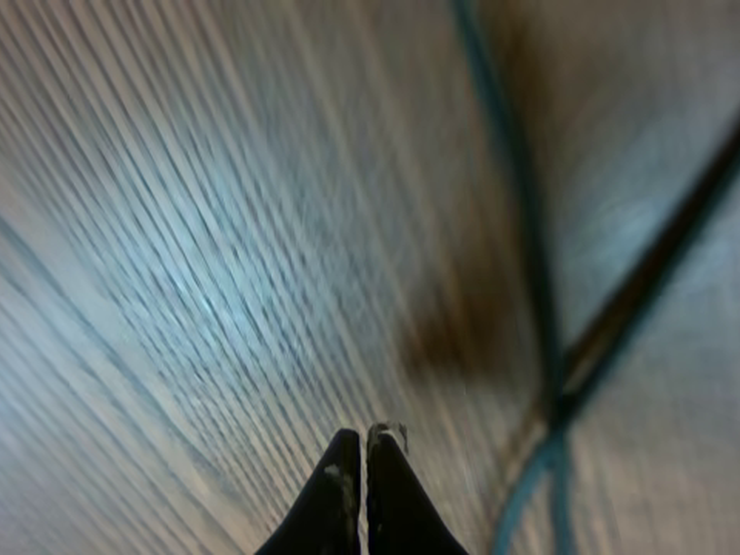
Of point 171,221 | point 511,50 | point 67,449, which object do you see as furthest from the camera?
point 67,449

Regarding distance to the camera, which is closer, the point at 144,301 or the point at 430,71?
the point at 430,71

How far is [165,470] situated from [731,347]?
13.6 centimetres

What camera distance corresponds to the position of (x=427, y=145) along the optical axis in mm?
85

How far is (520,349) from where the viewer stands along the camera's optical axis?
0.100 m

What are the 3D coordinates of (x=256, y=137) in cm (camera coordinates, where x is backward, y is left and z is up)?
(-9.0, 2.0, 2.5)

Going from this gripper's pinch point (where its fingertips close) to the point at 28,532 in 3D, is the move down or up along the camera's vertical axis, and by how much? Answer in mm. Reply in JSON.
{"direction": "down", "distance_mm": 49}

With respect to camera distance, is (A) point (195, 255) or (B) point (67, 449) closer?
(A) point (195, 255)

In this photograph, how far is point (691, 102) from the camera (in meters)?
0.076

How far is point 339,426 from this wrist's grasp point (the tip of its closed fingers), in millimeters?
22

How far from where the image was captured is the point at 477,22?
0.249ft

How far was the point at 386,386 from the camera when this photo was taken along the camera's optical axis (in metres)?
0.109

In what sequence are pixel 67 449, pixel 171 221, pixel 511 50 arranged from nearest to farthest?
pixel 511 50 → pixel 171 221 → pixel 67 449

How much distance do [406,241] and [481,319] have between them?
22 millimetres

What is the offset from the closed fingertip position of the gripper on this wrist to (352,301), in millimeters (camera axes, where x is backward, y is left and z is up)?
(-6, 2, 29)

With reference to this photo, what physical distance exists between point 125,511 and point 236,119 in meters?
0.123

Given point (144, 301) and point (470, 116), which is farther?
point (144, 301)

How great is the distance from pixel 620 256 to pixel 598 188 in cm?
1.3

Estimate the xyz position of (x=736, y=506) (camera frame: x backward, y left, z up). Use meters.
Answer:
(-0.107, -0.079, -0.050)

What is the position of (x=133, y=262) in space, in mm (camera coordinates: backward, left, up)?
(-106, 51, 3)

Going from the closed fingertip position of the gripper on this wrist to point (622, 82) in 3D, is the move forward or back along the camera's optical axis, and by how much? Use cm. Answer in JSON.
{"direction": "back", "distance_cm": 1.9}

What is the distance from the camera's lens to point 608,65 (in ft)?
0.248

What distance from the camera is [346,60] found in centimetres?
8.2

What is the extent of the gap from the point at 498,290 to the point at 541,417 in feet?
0.104

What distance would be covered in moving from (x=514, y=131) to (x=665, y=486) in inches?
3.34

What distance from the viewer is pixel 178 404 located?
123mm

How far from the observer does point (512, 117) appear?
0.081m
